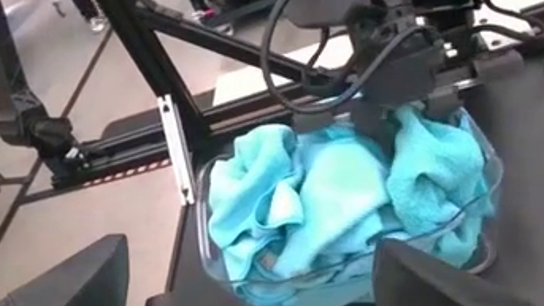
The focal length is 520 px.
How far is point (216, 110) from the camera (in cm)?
78.3
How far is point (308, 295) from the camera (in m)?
0.443
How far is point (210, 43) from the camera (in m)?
0.647
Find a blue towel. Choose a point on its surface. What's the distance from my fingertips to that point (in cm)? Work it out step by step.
Where the fingertips would meet: pixel (257, 253), depth ~ 10.9 cm
Blue towel: pixel (311, 194), depth ~ 41.1 cm
Ahead = object depth - fingertip depth = 41.1 - 10.9 = 30.2 cm
Right of the fingertips ~ 7.3 cm
Down from the fingertips ~ 0.4 cm
Total distance = sqrt(ahead**2 + right**2 + down**2) = sqrt(30.2**2 + 7.3**2 + 0.4**2) = 31.1 cm
